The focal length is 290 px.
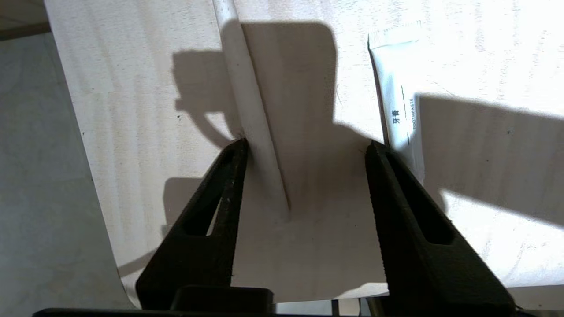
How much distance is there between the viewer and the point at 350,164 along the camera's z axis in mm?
130

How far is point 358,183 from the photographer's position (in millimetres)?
133

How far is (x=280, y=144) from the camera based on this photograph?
0.129 meters

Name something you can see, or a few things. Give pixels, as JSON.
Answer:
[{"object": "slim white toothbrush handle", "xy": [251, 109]}, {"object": "white toothpaste tube", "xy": [396, 101]}]
